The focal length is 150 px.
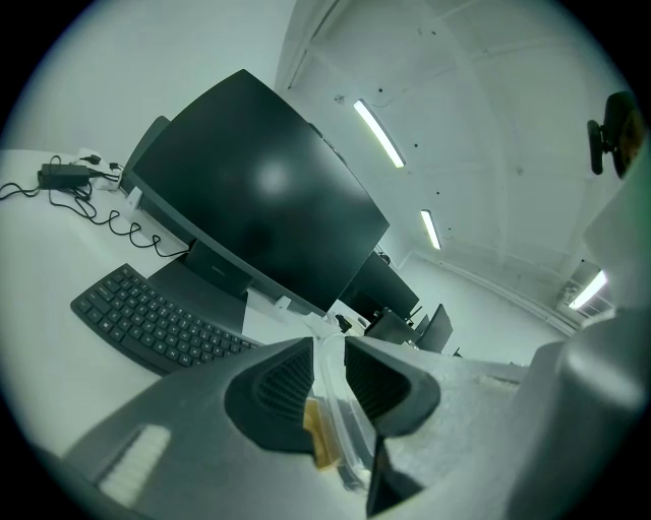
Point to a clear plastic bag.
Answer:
(336, 410)

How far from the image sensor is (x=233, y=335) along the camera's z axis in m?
0.244

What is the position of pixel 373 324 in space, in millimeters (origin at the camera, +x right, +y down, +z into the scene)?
(251, 344, 775)

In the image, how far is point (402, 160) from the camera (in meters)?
1.893

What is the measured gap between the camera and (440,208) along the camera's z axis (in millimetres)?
2632

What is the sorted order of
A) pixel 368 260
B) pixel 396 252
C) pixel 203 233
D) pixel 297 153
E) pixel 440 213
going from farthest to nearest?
pixel 396 252 > pixel 440 213 > pixel 368 260 > pixel 297 153 > pixel 203 233

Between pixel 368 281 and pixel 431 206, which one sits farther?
pixel 431 206

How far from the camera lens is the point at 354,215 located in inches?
14.02

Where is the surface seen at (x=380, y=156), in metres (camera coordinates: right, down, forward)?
(1.054, -2.051, 2.590)

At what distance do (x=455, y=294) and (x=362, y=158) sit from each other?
11.803 ft

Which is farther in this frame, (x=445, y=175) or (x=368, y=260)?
(x=445, y=175)

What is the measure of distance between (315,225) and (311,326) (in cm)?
41.0

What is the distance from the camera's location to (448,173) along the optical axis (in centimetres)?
196.2

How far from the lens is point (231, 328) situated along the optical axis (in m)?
0.263

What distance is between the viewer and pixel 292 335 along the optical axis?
1.389 ft

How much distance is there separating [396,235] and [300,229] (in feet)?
13.604

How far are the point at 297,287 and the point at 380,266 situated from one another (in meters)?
0.696

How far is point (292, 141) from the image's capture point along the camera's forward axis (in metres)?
0.256
